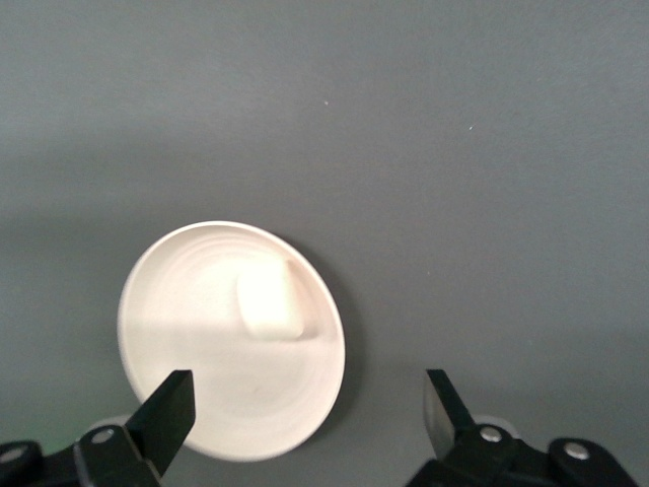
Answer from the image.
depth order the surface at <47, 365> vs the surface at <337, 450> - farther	The surface at <47, 365>
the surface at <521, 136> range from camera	27.3 centimeters
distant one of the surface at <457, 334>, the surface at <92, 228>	The surface at <92, 228>
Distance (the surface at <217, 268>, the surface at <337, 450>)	18.3 centimeters
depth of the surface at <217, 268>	32.5 centimeters
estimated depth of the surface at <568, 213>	27.2 centimeters
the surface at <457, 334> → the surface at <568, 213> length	11.6 centimeters
